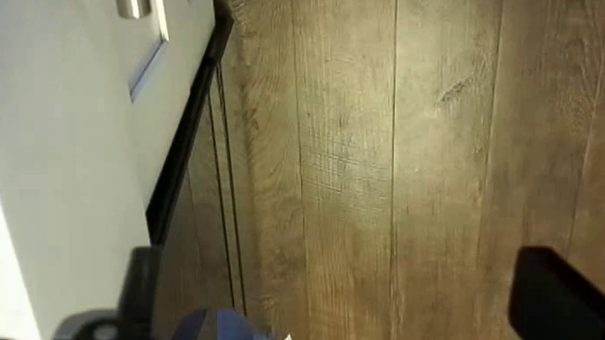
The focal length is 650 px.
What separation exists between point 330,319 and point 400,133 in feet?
1.263

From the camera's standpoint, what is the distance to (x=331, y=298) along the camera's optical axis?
1203 millimetres

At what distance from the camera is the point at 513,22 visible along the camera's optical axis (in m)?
1.008

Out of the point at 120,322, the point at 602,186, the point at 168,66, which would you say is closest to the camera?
the point at 120,322

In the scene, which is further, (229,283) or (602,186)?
(602,186)

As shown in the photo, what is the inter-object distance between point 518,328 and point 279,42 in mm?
876

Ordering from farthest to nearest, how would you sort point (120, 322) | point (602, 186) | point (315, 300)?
point (315, 300)
point (602, 186)
point (120, 322)

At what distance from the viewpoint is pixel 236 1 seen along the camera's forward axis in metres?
0.974

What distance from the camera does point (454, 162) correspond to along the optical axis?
3.601 ft

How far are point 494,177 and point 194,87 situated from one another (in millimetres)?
624

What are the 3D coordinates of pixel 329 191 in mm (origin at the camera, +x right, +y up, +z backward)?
(44, -37, -1112)

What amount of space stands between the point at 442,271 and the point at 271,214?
32.3cm

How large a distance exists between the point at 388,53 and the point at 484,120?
7.52 inches

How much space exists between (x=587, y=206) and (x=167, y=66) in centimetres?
86.1

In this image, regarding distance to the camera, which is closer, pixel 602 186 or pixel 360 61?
pixel 360 61

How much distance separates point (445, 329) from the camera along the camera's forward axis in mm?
1238

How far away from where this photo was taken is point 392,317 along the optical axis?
122.5 centimetres

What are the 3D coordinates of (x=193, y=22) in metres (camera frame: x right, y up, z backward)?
(-0.118, 0.159, -0.699)

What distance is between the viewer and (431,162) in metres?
1.096

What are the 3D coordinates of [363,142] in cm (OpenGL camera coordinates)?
(9.6, 4.3, -107.8)

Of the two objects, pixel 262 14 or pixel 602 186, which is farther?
pixel 602 186

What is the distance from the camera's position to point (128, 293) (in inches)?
5.04

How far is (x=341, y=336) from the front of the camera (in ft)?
4.070
